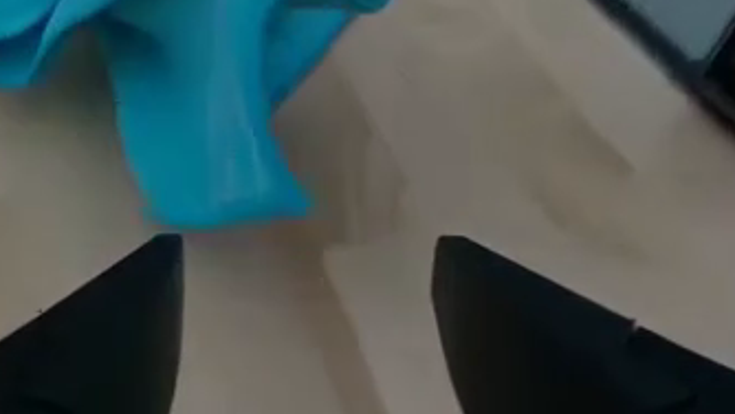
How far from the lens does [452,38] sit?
0.360 metres

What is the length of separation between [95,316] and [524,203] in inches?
9.38

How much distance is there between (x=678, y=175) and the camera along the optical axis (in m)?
0.315

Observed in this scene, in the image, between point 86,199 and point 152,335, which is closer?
point 152,335

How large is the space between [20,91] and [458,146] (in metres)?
0.196

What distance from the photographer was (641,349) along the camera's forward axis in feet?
0.249

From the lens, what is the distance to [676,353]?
0.076 meters

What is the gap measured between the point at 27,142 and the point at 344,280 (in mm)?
146

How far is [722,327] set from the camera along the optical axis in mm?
268

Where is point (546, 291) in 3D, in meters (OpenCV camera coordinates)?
(0.021, 0.010, 0.090)

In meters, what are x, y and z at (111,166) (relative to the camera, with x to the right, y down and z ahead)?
(-0.105, -0.016, 0.279)

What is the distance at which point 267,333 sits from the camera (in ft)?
0.788

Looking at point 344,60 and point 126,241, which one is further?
point 344,60

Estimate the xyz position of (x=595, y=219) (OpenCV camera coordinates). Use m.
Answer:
(0.086, 0.004, 0.293)

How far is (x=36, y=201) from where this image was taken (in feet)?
0.862

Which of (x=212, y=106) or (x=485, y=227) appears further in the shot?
(x=485, y=227)

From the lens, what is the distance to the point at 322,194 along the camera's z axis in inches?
11.15

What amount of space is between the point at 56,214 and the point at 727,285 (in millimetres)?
249

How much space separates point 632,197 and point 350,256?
0.119 meters

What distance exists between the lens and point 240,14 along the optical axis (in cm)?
22.2

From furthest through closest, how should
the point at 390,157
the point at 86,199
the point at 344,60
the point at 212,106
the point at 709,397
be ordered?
the point at 344,60 > the point at 390,157 > the point at 86,199 > the point at 212,106 > the point at 709,397

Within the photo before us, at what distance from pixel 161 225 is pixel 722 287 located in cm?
20.5

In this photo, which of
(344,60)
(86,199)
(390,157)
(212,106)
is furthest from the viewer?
(344,60)
